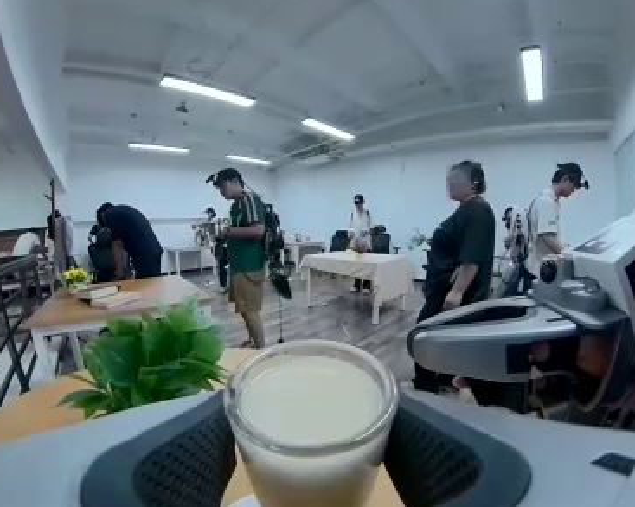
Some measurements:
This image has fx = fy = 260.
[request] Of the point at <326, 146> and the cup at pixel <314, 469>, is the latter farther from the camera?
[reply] no
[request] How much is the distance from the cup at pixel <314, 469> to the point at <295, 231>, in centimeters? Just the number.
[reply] 638.1
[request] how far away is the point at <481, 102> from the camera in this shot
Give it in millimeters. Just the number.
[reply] 3493
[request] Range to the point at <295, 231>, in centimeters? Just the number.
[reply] 638.8
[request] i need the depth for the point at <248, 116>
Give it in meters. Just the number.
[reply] 4.663
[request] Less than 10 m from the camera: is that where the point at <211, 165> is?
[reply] yes
